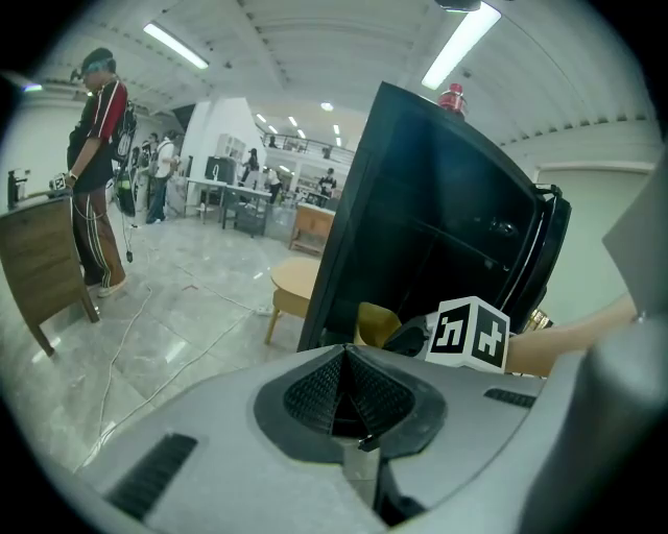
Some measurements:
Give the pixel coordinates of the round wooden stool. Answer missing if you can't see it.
<294, 281>

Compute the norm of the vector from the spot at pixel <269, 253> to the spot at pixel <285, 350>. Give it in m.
1.437 m

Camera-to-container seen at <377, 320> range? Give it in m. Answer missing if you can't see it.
0.430 m

